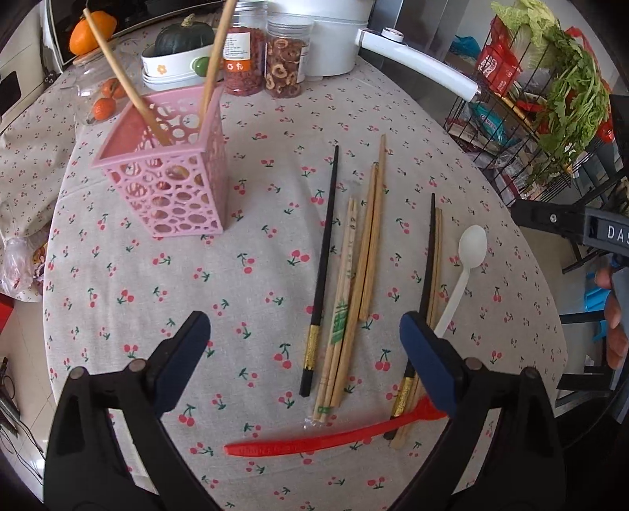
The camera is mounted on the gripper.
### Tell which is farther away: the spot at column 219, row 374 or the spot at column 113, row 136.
the spot at column 219, row 374

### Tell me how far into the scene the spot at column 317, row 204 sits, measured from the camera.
0.219m

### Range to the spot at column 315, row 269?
0.190m

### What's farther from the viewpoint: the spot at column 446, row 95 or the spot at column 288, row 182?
the spot at column 446, row 95

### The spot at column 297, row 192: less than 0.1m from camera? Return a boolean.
false

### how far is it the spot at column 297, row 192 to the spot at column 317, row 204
0.021m

